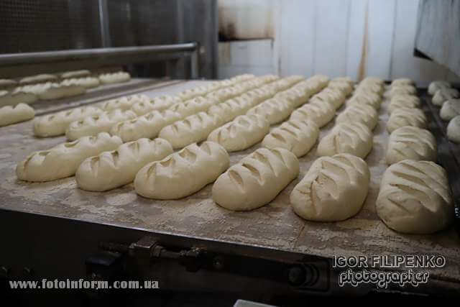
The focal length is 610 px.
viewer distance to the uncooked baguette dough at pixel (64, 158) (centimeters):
118
